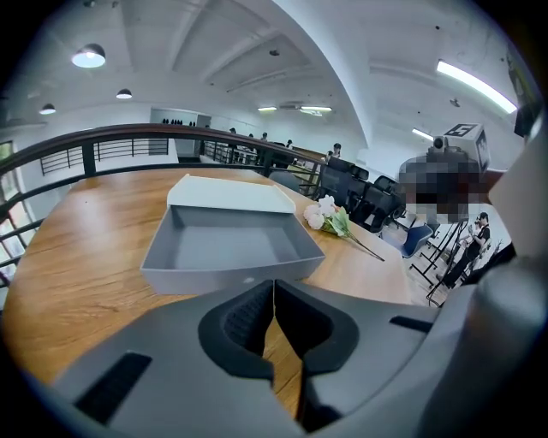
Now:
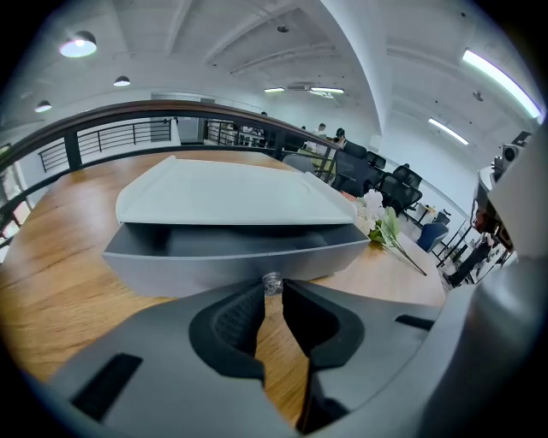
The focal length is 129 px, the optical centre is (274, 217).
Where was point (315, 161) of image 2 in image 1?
[304, 176]
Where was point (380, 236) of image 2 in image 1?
[332, 228]
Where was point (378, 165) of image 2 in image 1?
[362, 177]
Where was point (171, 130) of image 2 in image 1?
[169, 145]
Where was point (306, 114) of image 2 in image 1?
[298, 131]
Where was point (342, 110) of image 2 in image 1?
[330, 127]
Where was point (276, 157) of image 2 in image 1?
[264, 174]
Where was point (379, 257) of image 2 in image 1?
[331, 242]
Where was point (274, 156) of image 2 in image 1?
[262, 173]
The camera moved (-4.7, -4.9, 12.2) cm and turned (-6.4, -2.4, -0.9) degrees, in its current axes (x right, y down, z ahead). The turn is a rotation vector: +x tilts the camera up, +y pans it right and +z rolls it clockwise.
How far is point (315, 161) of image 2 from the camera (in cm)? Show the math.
Match in image 1: (304, 176)
Lens distortion: small
With the camera's turn undone = (304, 176) rotated by (6.4, 2.4, 0.9) degrees = (312, 159)
Parallax in x = 312 - 315 = -3 px, too small to triangulate
Depth ≈ 221.4 cm
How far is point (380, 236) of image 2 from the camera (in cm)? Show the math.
Match in image 1: (332, 228)
Lens distortion: too large to triangulate
Depth ≈ 24.0 cm
